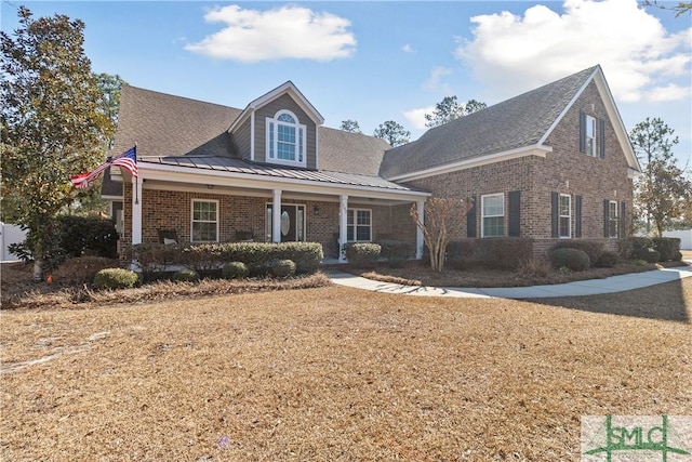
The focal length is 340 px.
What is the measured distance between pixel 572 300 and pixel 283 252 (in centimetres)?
739

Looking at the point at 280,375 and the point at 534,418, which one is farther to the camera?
the point at 280,375

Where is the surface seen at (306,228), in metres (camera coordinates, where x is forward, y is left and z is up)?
(15.17, 1.76, 0.10)

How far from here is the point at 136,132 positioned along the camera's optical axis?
12828 mm

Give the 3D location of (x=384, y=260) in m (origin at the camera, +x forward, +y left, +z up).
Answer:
(13.95, -1.57, -1.19)

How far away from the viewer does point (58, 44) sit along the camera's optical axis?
9102mm

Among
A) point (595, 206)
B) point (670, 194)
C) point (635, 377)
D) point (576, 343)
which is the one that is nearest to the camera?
point (635, 377)

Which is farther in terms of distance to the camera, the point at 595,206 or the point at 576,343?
the point at 595,206

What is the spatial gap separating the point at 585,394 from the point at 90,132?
12.0 metres

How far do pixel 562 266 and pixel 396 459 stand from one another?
11.7 m

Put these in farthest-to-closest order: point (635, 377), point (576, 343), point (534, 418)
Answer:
point (576, 343) → point (635, 377) → point (534, 418)

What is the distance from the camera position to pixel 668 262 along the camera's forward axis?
51.5ft

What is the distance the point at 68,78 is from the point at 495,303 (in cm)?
1206

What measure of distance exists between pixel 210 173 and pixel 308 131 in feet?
18.5

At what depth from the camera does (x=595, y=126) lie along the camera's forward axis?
583 inches

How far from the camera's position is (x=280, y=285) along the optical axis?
28.7 feet

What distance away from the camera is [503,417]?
2701mm

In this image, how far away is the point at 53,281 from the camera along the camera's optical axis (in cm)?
866

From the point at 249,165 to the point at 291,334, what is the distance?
9.09 m

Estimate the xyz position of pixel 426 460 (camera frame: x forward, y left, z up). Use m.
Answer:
(2.21, -0.52, -1.48)

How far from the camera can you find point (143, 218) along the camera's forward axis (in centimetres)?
1180

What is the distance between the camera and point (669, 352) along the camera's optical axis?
13.7 ft

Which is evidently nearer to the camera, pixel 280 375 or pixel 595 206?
pixel 280 375
